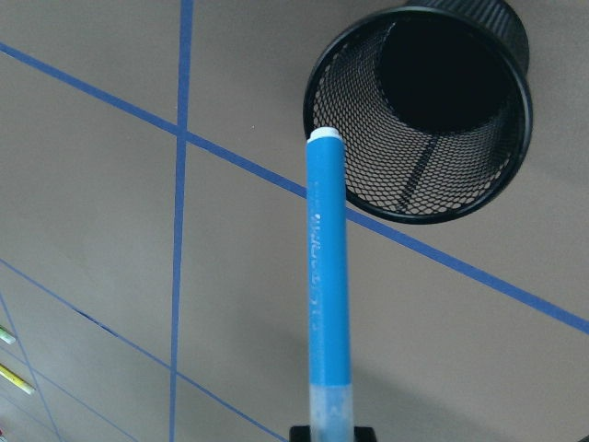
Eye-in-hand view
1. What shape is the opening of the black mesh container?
Round
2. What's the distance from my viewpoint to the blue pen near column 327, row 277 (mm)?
About 149 millimetres.
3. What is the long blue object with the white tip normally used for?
Writing or drawing
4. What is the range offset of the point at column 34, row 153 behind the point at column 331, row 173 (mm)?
About 325 millimetres.
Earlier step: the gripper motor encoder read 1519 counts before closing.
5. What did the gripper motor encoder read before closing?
It read 1519 counts.
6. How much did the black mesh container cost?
Can't tell from the photo
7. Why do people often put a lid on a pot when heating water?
A lid keeps the heat in, so the water boils sooner.
